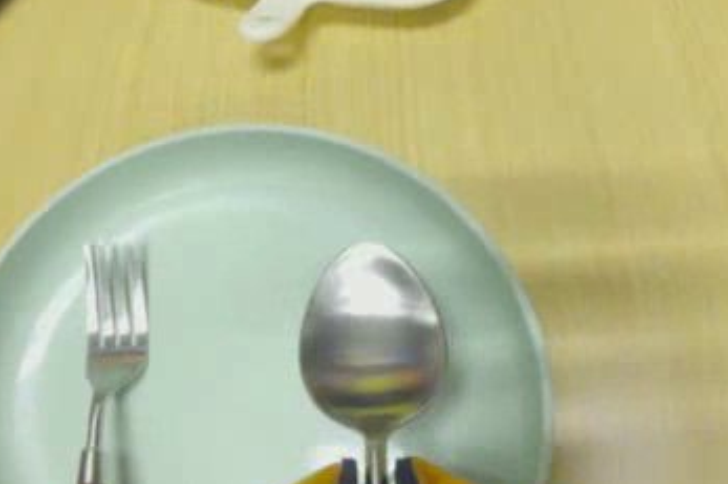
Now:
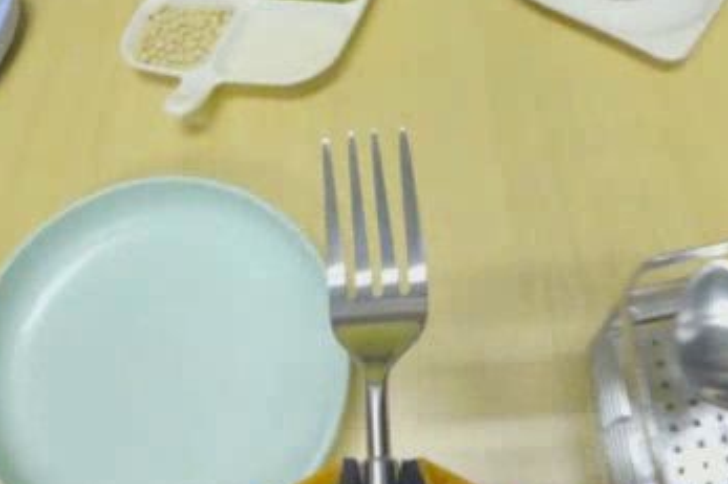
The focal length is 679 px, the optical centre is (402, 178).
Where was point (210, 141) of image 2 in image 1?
[300, 79]
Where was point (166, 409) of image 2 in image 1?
[252, 467]
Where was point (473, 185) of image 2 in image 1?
[672, 149]
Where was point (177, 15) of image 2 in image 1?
out of view
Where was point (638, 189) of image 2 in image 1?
out of view
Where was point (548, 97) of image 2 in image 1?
out of view
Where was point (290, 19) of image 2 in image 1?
out of view
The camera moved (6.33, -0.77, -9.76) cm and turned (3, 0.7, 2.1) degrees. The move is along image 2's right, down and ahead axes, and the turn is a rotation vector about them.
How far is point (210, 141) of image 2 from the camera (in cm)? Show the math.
Same point in image 1: (300, 79)
Lens distortion: too large to triangulate
Estimated depth ≈ 37.7 cm
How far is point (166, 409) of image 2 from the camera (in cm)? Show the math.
Same point in image 1: (252, 467)
Lens distortion: too large to triangulate
Estimated depth ≈ 27.9 cm
